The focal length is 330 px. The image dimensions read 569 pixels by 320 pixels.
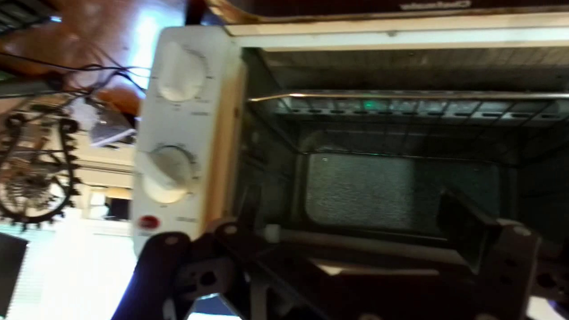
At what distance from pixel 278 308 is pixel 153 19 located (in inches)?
11.49

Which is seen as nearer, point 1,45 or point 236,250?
point 236,250

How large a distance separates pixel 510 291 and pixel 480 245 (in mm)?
51

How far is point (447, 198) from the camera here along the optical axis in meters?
0.151

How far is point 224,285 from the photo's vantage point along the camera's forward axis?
0.379 ft

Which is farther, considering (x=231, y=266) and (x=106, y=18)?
(x=106, y=18)

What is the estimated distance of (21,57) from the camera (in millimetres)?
396

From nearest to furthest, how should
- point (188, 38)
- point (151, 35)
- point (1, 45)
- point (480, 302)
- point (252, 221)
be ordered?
point (480, 302) → point (252, 221) → point (188, 38) → point (151, 35) → point (1, 45)

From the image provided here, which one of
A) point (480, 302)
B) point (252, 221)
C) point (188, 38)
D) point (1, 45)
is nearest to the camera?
point (480, 302)

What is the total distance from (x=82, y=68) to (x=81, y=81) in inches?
2.22

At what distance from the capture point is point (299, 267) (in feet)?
0.290

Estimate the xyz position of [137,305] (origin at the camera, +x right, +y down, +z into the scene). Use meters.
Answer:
(-0.036, 0.036, 0.081)

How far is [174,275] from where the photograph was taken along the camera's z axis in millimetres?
92

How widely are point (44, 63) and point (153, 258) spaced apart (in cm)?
42.3

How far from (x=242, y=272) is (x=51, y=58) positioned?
424 mm

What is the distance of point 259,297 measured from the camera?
0.318 feet

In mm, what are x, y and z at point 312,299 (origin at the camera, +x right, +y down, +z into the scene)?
(6, 32, 76)

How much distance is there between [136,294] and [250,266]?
0.030 m

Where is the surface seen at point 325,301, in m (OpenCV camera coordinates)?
(0.009, 0.032, 0.074)

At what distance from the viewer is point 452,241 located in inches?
5.67

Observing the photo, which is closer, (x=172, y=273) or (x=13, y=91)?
(x=172, y=273)

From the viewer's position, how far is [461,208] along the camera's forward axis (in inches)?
5.42

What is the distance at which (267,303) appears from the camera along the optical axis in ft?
0.329
